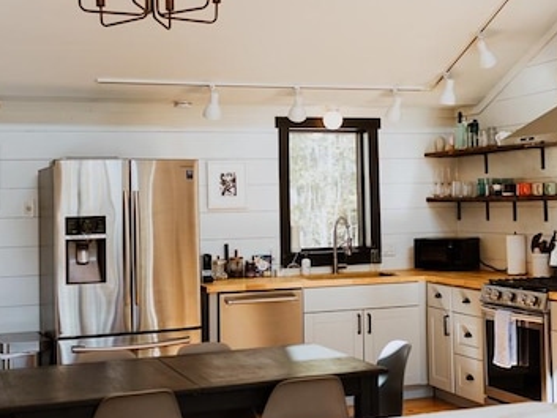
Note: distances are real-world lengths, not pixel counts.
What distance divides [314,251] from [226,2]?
2296 mm

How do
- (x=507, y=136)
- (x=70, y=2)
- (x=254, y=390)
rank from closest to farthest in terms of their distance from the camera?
1. (x=254, y=390)
2. (x=70, y=2)
3. (x=507, y=136)

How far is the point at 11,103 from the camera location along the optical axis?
6.22 meters

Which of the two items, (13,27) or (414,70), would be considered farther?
(414,70)

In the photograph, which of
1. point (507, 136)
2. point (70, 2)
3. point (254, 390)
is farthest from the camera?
point (507, 136)

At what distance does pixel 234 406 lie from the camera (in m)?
3.72

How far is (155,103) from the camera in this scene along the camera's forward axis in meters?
6.48

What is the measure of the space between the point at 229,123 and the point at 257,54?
0.90 meters

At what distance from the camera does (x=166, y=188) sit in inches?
231

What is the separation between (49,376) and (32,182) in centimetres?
255

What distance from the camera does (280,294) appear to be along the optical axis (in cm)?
618

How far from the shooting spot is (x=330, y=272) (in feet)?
22.6

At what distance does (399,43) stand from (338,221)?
1516 mm

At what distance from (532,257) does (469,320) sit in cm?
60

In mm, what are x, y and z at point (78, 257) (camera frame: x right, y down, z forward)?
(-1194, 290, 5733)

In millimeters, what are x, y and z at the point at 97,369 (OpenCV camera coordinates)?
(-779, 693, 4151)

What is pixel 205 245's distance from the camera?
6618 millimetres

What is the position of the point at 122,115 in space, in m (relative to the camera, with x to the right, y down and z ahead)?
(-1.06, -0.64, 6.46)

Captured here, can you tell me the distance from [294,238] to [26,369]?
304cm

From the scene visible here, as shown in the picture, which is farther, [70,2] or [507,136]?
[507,136]

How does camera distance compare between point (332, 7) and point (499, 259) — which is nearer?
point (332, 7)

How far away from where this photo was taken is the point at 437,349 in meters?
6.39

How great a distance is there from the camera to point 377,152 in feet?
23.1
